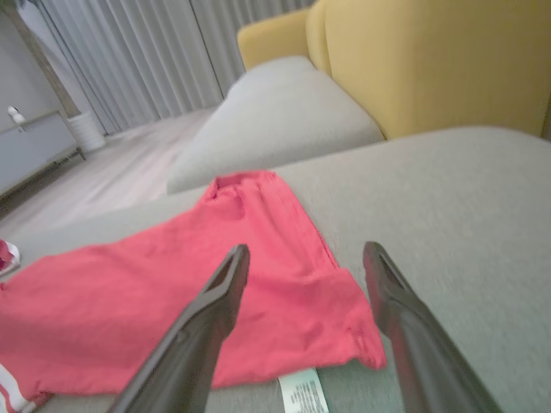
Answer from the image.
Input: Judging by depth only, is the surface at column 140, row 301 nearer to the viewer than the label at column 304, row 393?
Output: No.
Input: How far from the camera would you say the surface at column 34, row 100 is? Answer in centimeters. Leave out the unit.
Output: 302.2
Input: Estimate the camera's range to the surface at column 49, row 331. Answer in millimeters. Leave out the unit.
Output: 230
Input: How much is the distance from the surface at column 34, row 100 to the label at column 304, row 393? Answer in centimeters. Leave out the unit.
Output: 391.6
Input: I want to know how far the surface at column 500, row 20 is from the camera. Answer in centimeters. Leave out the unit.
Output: 45.1
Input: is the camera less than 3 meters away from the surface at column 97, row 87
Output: No.
